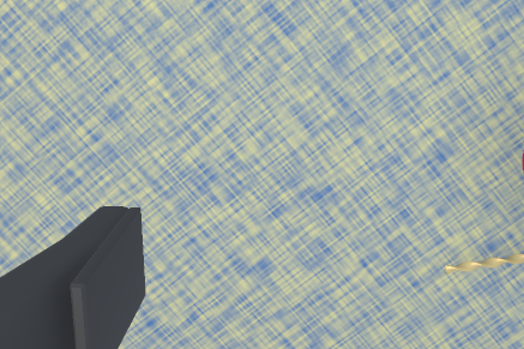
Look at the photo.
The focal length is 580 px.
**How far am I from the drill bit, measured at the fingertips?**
11.4 cm

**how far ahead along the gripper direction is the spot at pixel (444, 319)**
8.5 cm

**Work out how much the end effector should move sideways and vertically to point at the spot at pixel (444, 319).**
4.2 cm to the right and 7.2 cm down

